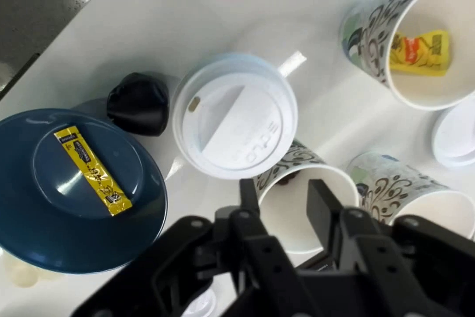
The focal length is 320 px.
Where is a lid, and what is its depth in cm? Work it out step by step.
Position in the image: (242, 127)
Endpoints: (235, 53), (235, 179)
Size in the image = 179 − 53 = 126 px
True size ≈ 8.6 cm
Depth = focal length × true size ÷ size in the image = 320 × 8.6 ÷ 126 = 21.8 cm
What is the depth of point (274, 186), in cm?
35.1
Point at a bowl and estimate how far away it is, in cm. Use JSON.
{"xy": [2, 185], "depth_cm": 30.8}
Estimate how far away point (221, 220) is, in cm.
13.2
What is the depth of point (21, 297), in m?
0.42
